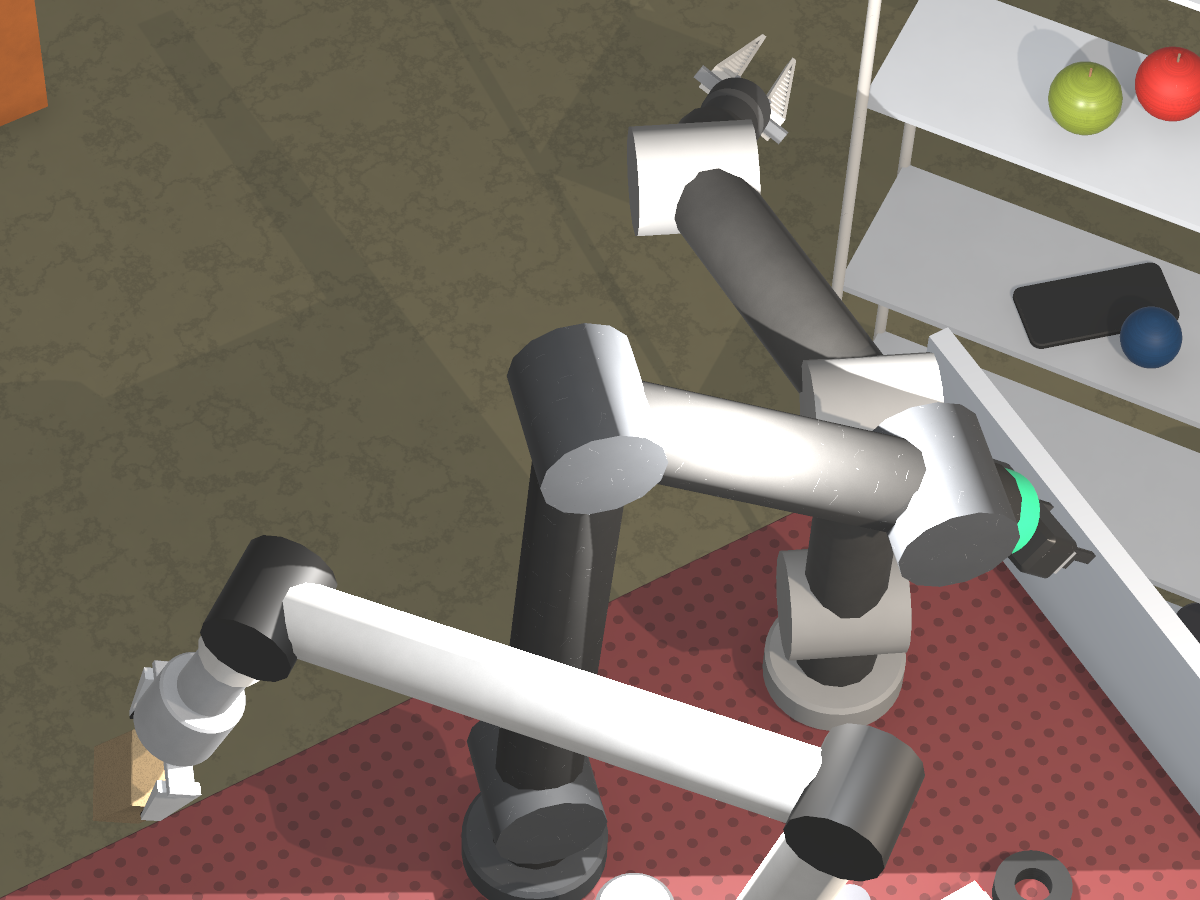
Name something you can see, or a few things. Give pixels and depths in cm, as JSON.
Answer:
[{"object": "box", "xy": [123, 779], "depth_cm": 304.3}]

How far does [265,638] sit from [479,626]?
5.649 feet

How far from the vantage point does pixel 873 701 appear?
342.7 centimetres

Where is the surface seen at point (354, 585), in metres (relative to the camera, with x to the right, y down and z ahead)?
(-0.283, 0.156, 4.570)

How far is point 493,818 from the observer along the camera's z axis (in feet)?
10.622

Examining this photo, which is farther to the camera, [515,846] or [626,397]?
[515,846]

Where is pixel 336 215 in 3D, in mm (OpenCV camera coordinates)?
(-324, -288, 4880)

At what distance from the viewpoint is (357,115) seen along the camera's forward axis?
497.3cm

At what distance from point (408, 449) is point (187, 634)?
0.359 m

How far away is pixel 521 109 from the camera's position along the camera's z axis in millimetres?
4986

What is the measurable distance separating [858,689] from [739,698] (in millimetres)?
107

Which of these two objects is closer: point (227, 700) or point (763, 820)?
point (227, 700)

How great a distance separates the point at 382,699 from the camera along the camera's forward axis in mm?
4483

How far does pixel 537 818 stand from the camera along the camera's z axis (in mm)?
3218

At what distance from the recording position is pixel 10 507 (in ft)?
15.150

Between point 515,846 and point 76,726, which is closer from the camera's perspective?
point 515,846

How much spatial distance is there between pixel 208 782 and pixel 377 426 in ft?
1.701

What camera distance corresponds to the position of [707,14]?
5087 millimetres
